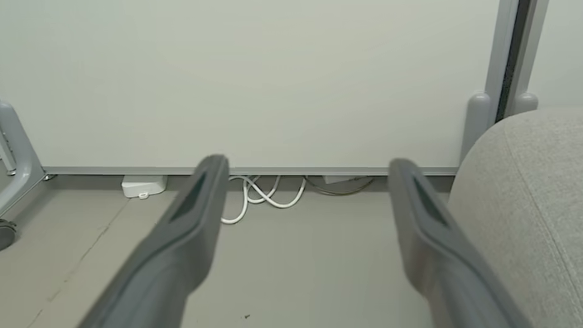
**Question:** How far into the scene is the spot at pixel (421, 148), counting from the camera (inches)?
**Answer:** 30.8 in

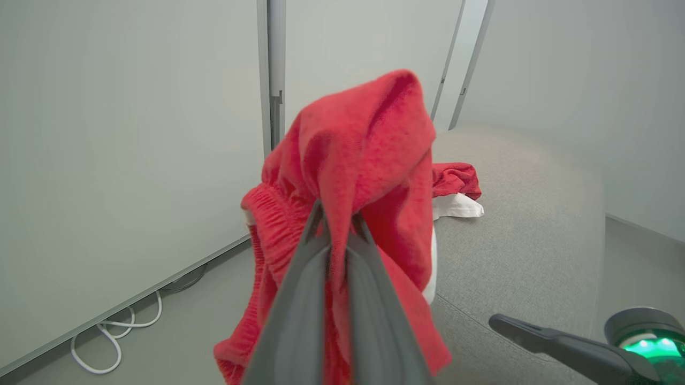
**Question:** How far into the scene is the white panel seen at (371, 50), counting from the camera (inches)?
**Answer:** 35.0 in

